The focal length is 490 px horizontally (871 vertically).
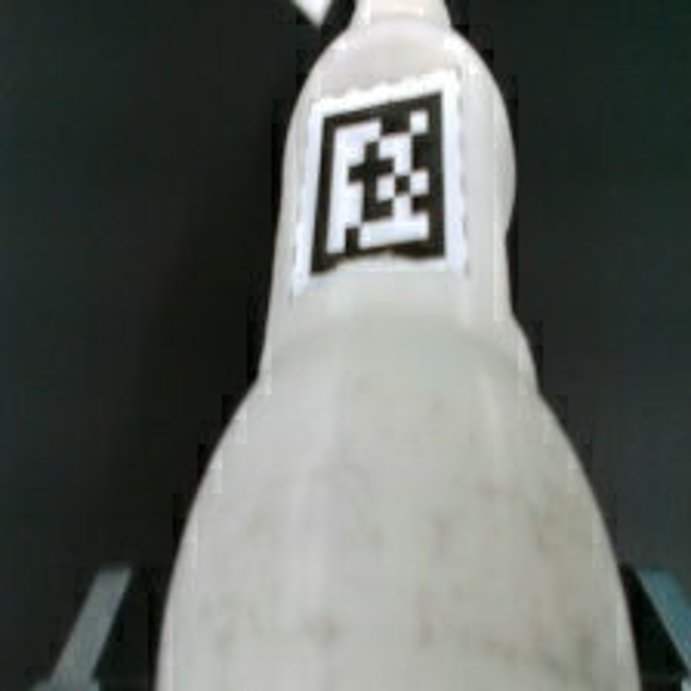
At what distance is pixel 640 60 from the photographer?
0.166 meters

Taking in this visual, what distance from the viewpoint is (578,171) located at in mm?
149

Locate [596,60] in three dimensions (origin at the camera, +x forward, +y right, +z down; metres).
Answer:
(0.162, 0.082, -0.052)

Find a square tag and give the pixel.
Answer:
(387, 171)

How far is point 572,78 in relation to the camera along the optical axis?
0.518 feet

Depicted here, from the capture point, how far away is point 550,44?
0.524 feet

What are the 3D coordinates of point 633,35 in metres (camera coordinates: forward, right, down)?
(0.169, 0.098, -0.059)

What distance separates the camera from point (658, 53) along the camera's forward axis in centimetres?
16.9

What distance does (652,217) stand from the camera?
0.150m

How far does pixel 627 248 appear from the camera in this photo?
14.5cm

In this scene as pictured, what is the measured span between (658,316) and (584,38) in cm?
5.8

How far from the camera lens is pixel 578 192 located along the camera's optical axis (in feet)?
0.481

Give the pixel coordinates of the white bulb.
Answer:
(371, 433)
